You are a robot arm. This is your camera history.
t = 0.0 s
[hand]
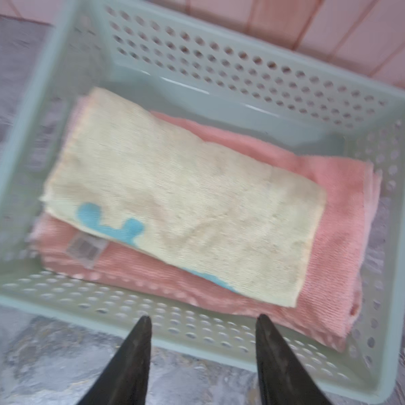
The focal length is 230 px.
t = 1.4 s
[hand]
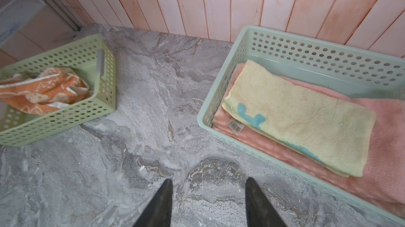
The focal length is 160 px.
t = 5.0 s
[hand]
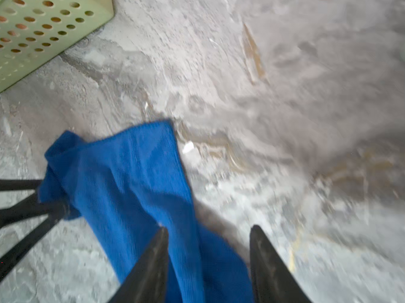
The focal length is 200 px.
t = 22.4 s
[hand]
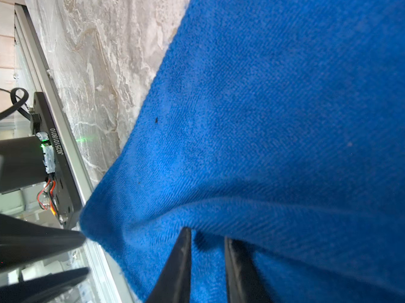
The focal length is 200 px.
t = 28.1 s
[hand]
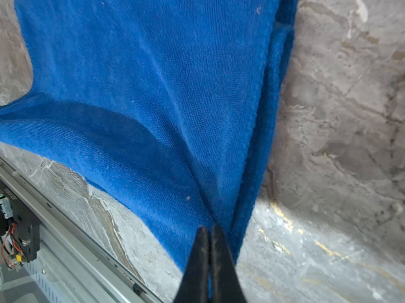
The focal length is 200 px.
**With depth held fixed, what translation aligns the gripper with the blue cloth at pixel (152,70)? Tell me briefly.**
The offset is 1.6 inches left and 2.1 inches up.

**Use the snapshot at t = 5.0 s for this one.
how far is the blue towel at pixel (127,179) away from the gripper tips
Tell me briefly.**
5.3 inches in a straight line.

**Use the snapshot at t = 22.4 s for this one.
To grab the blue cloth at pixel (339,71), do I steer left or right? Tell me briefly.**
Right for the blue cloth at pixel (339,71).

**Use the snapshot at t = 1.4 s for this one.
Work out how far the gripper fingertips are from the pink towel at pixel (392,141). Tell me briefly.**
12.7 inches from the fingertips.

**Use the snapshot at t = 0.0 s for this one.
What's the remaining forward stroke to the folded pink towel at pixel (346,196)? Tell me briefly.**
The folded pink towel at pixel (346,196): 5.1 inches.

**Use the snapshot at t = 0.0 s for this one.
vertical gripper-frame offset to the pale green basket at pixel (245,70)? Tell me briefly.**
About 3.7 inches up.

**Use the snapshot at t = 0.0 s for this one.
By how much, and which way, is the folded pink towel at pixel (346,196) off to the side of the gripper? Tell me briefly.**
About 5.4 inches right, I think.

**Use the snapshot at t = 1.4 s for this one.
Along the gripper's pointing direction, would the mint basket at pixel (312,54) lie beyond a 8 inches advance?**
yes

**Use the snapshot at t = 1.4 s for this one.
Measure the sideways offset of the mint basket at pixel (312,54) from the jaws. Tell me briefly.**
My estimate is 9.1 inches right.

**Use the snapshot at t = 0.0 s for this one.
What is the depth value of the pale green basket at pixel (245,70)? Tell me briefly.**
Around 9.1 inches.

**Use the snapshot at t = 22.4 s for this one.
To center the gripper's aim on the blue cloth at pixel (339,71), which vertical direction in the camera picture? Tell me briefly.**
Go up.

